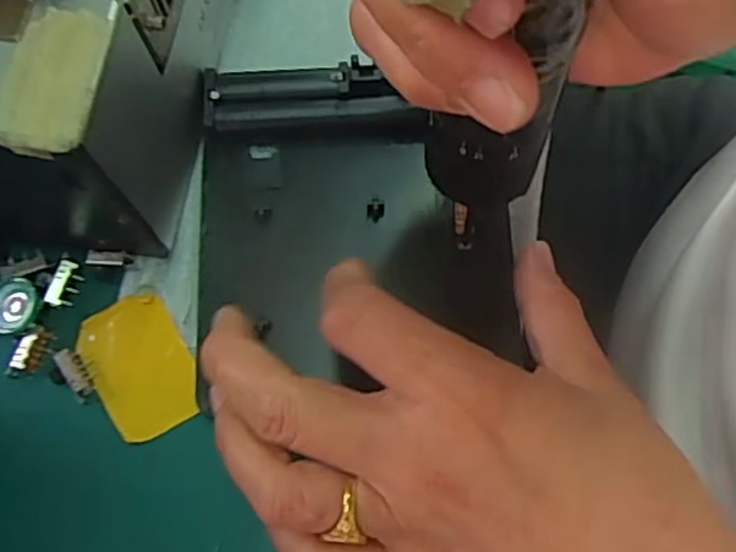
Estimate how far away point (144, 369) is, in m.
0.256
